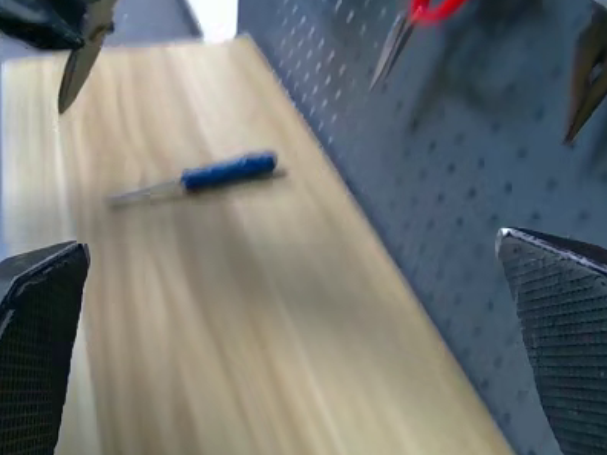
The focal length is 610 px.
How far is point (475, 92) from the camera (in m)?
0.33
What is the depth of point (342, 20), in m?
0.49
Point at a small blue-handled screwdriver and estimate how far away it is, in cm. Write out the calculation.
Location: (250, 166)
Edges: (111, 201), (276, 160)
Size in the image = √((276 − 111)² + (201 − 160)²) = 170 px
Physical size ≈ 15.0 cm
Distance from the camera = focal length × physical size / size in the image = 610 × 15.0 / 170 = 53.8 cm
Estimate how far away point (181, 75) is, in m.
0.67
